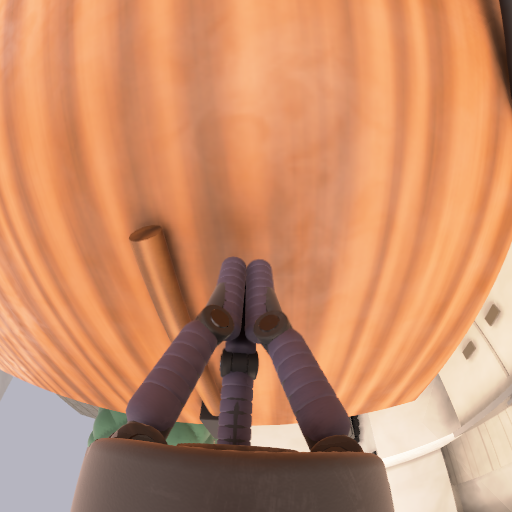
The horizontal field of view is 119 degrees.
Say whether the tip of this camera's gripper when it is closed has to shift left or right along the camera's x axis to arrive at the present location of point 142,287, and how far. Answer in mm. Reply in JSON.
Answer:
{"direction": "left", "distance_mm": 82}

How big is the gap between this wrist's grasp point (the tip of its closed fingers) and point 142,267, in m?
0.065

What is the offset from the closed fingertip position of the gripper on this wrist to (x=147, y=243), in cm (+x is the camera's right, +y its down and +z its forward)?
(-5.6, -2.2, 0.2)

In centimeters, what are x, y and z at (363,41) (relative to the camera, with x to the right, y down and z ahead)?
(5.7, -11.4, 8.7)

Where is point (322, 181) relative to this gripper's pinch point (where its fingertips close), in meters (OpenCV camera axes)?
(0.043, -0.057, 0.003)

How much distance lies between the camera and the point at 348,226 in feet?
0.482

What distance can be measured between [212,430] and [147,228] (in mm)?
285

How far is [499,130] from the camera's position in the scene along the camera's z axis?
100 millimetres

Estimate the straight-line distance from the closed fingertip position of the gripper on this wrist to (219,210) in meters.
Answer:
0.047

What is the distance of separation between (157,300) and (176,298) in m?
0.013

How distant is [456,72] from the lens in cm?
8.6

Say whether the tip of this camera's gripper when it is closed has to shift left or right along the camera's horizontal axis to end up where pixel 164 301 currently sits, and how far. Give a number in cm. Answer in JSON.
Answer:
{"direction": "left", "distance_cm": 5.5}

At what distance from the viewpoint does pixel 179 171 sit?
0.129 metres

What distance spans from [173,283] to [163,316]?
28mm

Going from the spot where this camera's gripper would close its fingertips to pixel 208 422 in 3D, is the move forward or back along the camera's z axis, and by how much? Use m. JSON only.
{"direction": "forward", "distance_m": 0.125}

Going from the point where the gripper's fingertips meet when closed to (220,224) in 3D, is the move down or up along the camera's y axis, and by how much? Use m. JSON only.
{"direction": "up", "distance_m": 0.034}

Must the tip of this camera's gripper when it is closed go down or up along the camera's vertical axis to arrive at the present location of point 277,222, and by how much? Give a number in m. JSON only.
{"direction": "up", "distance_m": 0.035}

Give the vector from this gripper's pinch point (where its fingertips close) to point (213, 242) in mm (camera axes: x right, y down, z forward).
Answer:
(-21, -23, 25)

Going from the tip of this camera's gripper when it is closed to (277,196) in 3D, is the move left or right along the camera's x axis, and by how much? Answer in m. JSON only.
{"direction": "right", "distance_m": 0.018}

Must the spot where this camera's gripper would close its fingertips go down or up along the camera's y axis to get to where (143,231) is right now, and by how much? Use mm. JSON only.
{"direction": "up", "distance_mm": 30}
